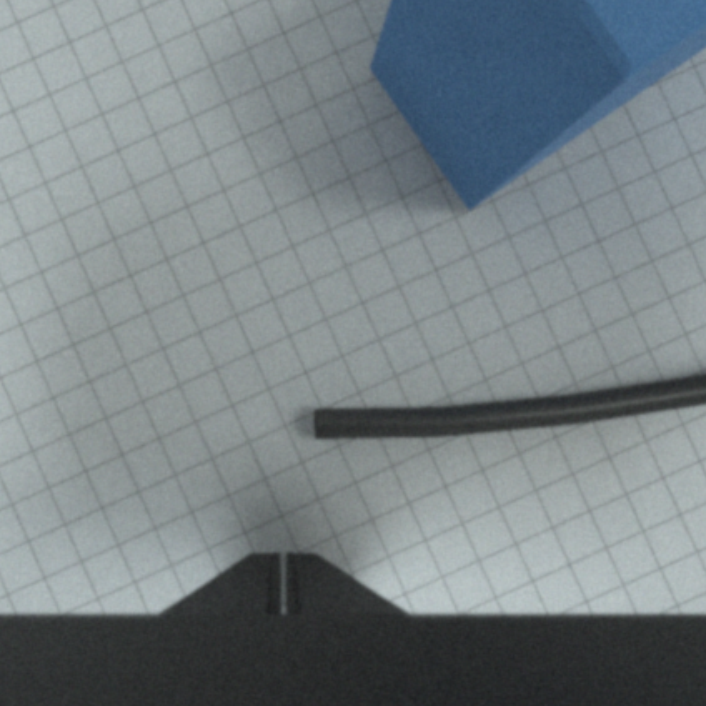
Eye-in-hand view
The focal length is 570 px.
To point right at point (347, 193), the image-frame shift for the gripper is up.
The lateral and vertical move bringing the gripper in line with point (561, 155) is 5.9 centimeters right and 9.1 centimeters up.
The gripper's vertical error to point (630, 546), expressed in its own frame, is 0.8 centimeters up.
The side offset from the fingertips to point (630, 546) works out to 7.3 centimeters right.
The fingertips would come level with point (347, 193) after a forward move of 0.5 centimeters.
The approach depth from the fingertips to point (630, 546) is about 0.5 centimeters.
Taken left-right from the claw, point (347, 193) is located 1.4 centimeters right.
